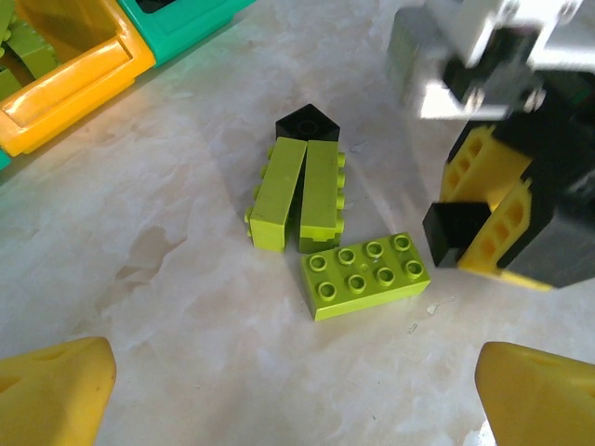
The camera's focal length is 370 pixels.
Which is nearer to us in this shot, the black brick at (307, 124) or the flat lime brick at (367, 273)?
flat lime brick
Compare the depth of the point at (112, 325) and the point at (48, 191). Which is farther?
point at (48, 191)
Now find how far the point at (432, 405) is from the black brick at (307, 124). (in cm)
18.1
